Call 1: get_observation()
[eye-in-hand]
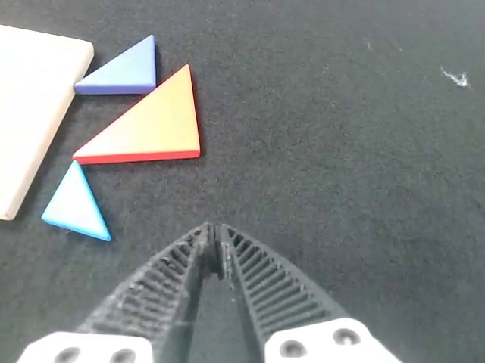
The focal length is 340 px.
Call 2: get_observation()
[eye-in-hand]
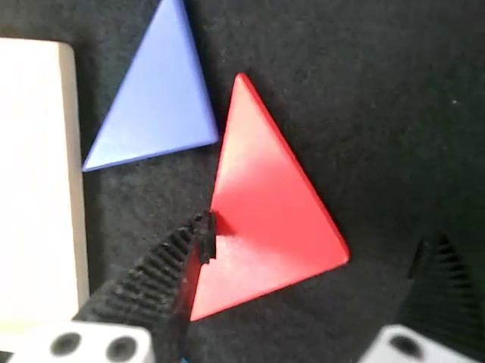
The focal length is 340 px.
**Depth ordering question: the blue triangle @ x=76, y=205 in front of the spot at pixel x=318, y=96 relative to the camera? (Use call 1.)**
yes

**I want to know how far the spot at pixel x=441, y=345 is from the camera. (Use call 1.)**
0.169m

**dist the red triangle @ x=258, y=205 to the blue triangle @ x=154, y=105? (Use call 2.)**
0.048m

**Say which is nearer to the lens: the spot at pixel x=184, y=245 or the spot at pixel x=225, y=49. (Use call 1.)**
the spot at pixel x=184, y=245

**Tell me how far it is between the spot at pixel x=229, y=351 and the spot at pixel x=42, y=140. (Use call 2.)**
0.110m

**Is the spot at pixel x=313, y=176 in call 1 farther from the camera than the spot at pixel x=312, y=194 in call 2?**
yes

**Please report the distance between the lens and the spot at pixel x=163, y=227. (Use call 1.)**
0.178m

